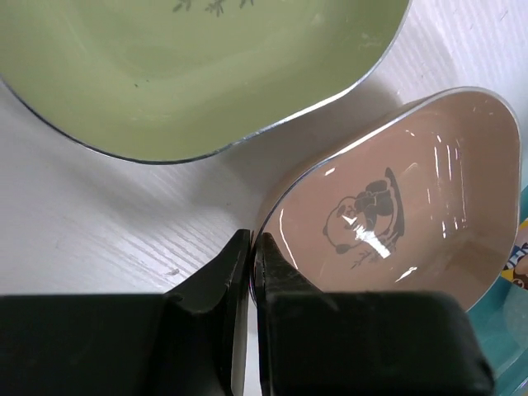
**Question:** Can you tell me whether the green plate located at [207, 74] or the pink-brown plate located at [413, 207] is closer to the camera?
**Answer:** The green plate.

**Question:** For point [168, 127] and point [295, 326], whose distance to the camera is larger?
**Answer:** Point [168, 127].

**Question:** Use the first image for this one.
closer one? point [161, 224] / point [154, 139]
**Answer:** Point [154, 139].

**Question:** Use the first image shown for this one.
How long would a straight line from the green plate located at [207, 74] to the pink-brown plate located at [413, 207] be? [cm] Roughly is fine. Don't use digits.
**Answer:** Thirteen centimetres.

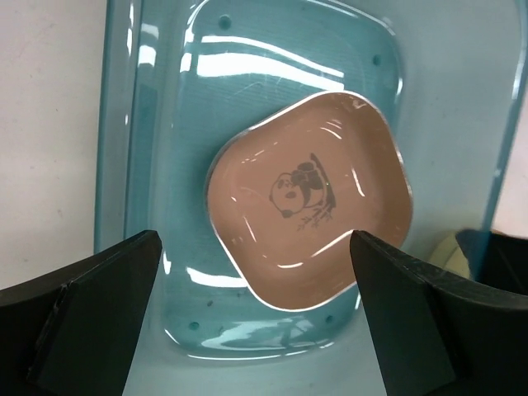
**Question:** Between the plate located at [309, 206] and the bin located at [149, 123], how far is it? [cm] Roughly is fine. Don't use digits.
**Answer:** Fourteen centimetres.

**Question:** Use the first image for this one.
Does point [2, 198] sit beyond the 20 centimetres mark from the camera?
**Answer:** Nope.

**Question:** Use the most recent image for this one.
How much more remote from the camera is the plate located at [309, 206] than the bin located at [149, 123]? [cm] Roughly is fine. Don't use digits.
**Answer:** Four centimetres.

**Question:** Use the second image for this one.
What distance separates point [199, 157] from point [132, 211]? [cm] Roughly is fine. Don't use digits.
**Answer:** Six centimetres.

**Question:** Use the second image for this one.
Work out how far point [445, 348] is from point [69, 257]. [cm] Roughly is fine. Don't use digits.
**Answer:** Twenty-four centimetres.

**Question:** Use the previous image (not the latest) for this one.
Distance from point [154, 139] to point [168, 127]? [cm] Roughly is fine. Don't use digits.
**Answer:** One centimetre.

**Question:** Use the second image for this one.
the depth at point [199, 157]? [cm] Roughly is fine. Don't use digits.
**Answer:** Twenty-four centimetres.

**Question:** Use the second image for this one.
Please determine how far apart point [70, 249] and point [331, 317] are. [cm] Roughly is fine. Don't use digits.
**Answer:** Twenty-three centimetres.

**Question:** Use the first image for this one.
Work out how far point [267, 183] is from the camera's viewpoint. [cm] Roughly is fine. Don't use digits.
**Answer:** Sixteen centimetres.

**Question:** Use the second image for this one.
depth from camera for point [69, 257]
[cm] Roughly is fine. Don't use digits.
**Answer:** Twenty-three centimetres.

